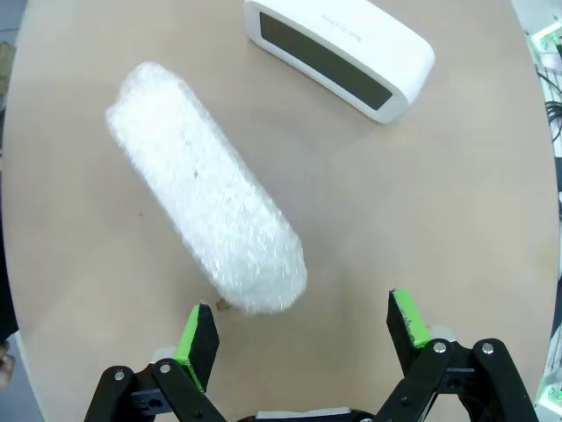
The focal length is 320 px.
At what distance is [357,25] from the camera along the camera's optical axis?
17.6 cm

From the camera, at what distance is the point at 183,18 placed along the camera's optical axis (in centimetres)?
24.5

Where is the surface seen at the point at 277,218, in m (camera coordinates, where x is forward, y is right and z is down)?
(0.177, -0.001, 0.002)

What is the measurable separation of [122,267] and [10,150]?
7.33 inches

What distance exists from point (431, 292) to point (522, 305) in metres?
0.125

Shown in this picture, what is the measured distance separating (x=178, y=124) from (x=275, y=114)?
0.098m

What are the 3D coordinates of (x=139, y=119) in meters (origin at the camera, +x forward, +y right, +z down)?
(0.170, -0.084, -0.056)

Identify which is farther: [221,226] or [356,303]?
[356,303]

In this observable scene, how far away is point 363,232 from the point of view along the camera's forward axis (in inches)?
9.82

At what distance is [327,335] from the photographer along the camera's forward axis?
0.250 m

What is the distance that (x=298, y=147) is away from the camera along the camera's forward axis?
248mm

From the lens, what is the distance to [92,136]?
0.801ft

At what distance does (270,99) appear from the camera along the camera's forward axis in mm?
247

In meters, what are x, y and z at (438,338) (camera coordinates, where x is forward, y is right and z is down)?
(0.097, 0.056, 0.044)

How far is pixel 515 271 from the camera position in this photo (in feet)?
0.832

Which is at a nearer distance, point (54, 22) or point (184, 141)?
point (184, 141)

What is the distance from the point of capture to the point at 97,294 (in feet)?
0.805

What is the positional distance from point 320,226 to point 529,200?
0.223 meters

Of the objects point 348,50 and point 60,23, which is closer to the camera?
point 348,50

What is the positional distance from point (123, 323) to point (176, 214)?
0.477 ft

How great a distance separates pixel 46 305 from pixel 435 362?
32.6 cm
